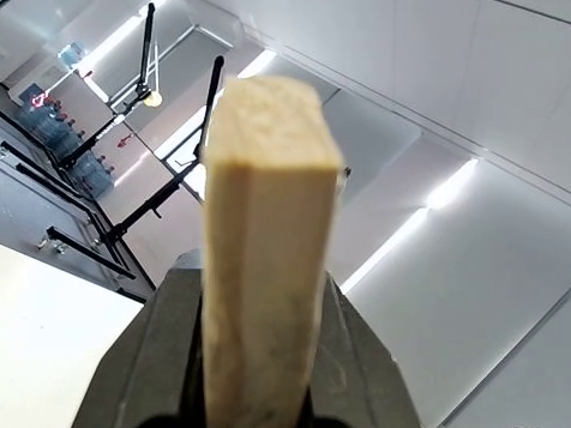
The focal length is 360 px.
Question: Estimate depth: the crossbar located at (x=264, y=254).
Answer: 50 millimetres

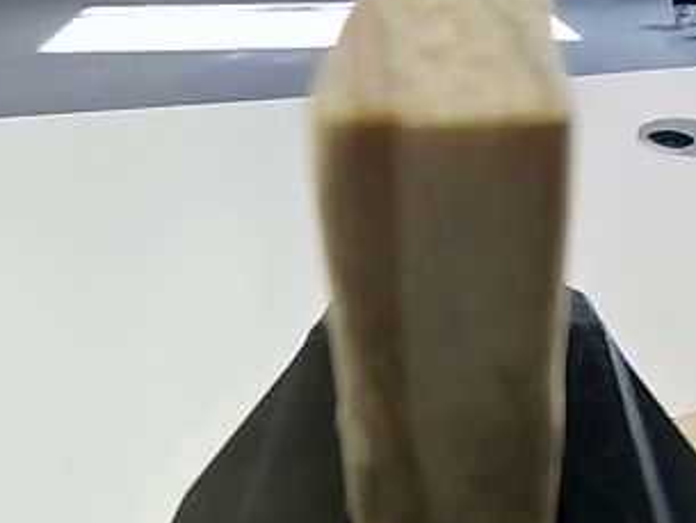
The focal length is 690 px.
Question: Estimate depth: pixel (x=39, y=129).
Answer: 507 millimetres

